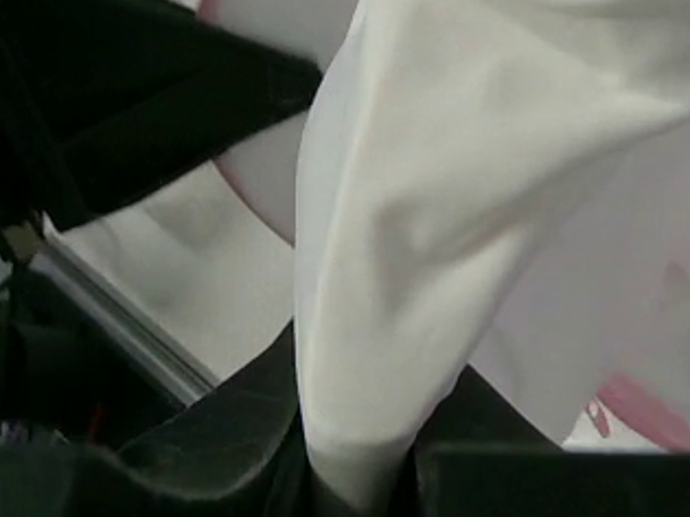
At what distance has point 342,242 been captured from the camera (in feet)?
0.282

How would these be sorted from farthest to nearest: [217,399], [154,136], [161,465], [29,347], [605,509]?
[29,347]
[154,136]
[217,399]
[161,465]
[605,509]

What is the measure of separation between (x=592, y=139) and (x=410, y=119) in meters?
0.018

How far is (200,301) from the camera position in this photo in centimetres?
55.8

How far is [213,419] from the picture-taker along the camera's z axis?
0.087 meters

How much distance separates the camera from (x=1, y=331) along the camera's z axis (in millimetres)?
515

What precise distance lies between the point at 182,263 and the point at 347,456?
504 millimetres

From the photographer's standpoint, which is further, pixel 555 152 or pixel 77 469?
pixel 555 152

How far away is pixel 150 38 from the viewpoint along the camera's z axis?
0.231 meters

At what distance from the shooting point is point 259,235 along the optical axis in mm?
539

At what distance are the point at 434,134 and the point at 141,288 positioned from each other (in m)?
0.530

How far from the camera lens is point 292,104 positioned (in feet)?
0.832

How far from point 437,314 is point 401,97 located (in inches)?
0.88

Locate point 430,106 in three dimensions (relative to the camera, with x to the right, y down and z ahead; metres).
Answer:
(0.009, -0.015, 0.085)

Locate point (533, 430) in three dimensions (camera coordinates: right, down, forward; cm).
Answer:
(1.8, 1.6, 8.2)

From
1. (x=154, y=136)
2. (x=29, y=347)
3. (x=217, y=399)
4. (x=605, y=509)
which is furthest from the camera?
(x=29, y=347)

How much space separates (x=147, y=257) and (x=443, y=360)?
1.721 feet

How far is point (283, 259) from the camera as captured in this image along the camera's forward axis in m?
0.524

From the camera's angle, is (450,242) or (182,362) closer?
(450,242)

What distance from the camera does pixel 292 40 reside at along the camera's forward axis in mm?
248

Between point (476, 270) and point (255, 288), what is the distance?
451 millimetres

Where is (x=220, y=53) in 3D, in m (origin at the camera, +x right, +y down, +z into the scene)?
(-0.035, -0.058, 0.241)

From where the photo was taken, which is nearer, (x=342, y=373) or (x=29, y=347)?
(x=342, y=373)
